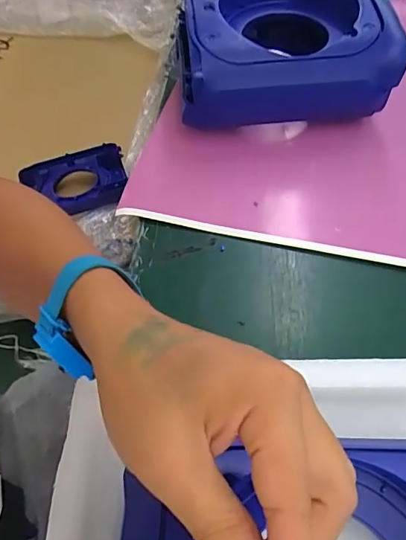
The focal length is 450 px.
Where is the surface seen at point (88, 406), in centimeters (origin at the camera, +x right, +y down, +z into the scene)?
(-7.6, 9.1, 30.4)

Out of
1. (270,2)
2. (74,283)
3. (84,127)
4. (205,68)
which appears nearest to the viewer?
(74,283)

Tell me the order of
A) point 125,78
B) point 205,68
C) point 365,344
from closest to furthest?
1. point 365,344
2. point 205,68
3. point 125,78

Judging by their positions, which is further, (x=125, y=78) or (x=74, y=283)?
(x=125, y=78)

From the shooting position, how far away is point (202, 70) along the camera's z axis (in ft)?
1.470

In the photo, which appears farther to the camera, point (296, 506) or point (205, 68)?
point (205, 68)

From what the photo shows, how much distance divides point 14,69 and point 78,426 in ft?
5.386

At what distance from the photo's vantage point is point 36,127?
1.865 meters

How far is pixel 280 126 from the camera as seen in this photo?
50.0 centimetres

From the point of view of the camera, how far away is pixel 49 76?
1.607m

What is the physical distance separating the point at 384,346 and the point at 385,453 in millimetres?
114

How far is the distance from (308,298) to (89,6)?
4.360ft

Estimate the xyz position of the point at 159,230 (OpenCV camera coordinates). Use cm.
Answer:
(-4.2, -3.8, 43.9)

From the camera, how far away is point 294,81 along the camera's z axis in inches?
17.50

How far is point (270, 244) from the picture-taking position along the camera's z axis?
0.426 meters

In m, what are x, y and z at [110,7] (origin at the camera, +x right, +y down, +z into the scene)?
(-0.271, -0.776, 1.324)

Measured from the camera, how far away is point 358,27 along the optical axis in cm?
44.7

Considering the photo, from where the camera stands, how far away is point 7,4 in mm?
1447

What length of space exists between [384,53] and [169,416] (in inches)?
17.31

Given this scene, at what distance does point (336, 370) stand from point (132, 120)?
5.154 ft

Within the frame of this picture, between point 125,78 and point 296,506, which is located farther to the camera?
point 125,78

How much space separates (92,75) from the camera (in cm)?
153.6

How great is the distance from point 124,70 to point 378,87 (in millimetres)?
1195
